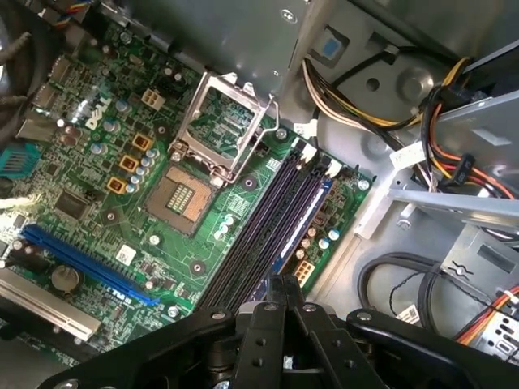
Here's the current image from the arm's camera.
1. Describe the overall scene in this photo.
The camera looks down into an open metal computer case with a green motherboard inside. Bundles of colored cables run along the right side, and a black gripper reaches in from the bottom edge.
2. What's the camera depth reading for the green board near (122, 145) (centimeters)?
23.5 centimeters from the camera.
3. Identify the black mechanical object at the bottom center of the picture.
It is the robot's or hand-held tool's black gripper.
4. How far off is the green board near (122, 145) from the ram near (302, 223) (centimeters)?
Straight line: 14.2 centimeters.
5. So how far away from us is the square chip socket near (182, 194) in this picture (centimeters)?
It's roughly 23.8 centimeters from the lens.
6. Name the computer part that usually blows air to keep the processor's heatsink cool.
A fan
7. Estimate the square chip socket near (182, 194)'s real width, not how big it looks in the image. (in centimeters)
Around 4.0 centimeters, I'd say.
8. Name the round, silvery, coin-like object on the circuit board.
A coin cell battery
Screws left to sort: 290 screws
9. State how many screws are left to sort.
290 screws
